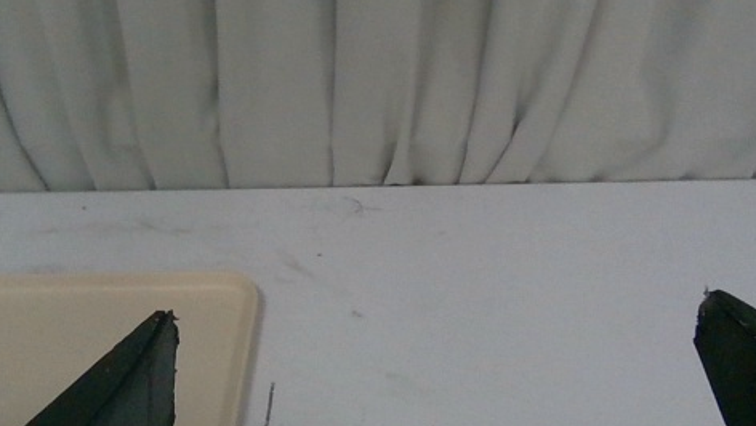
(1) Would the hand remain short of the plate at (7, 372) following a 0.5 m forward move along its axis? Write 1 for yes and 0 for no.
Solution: 0
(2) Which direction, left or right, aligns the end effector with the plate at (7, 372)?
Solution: I'd say left.
